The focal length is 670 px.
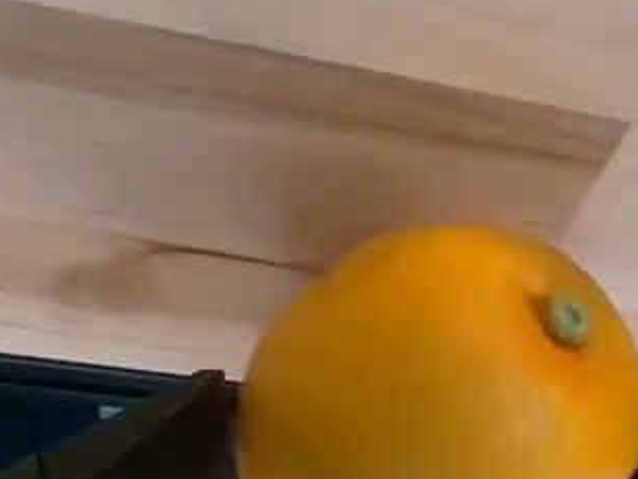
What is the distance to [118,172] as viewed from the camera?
114 millimetres

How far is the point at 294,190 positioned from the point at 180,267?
33 mm

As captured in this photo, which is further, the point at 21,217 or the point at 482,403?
the point at 21,217

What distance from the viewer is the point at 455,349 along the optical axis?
0.085 metres

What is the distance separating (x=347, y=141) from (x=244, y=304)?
0.172 ft

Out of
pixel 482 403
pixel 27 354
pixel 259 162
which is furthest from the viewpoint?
pixel 27 354

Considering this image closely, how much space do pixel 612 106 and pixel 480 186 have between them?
2.5 cm

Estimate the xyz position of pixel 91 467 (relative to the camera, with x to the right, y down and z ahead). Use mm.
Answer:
(-24, 24, 72)

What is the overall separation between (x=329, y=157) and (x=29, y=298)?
7.9 centimetres

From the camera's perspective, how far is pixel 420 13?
0.085 meters

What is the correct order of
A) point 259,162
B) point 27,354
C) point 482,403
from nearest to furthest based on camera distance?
point 482,403 < point 259,162 < point 27,354

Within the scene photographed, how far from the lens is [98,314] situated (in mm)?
151

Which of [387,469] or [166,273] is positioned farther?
[166,273]

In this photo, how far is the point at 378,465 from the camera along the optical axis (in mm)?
86

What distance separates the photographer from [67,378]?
17.4 centimetres

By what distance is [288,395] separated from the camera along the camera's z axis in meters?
0.096

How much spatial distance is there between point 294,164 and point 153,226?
3.2 centimetres

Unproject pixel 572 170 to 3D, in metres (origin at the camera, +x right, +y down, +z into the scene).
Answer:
(0.041, -0.011, 0.103)

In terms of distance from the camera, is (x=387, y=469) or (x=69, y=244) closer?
(x=387, y=469)

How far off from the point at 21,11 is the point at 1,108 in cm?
1.9

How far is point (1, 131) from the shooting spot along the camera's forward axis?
110 millimetres

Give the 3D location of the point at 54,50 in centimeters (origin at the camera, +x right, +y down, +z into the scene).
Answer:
(-3.5, -2.5, 9.6)

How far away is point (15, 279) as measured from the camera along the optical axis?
0.143 m
